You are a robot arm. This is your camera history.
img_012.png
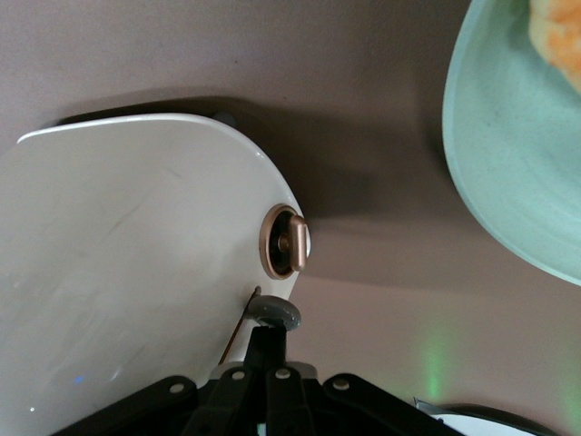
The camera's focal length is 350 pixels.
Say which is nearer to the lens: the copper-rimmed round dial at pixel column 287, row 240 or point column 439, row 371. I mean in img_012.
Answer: The copper-rimmed round dial at pixel column 287, row 240.
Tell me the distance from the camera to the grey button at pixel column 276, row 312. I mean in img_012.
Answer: Around 15.1 cm.
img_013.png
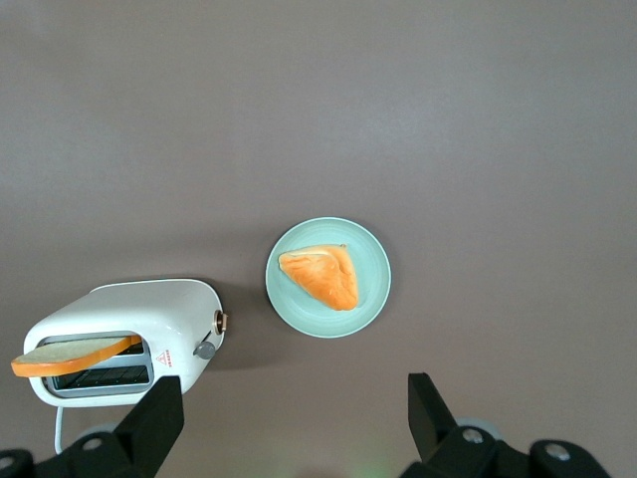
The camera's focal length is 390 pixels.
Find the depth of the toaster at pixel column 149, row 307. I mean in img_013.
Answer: Around 50.3 cm.
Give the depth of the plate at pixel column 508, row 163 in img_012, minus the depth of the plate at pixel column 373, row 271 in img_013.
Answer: -48.2 cm.
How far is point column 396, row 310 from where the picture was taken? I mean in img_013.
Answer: Around 64.8 cm.
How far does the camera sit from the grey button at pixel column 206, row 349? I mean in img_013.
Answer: Around 50.5 cm.
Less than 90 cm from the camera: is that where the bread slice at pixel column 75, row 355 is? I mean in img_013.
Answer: Yep.
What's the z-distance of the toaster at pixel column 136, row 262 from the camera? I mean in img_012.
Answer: Around 12.9 cm.
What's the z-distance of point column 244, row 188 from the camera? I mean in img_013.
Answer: Around 61.5 cm.
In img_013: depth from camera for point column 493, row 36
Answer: Around 57.1 cm.
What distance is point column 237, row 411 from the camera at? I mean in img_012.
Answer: Around 9.1 cm.
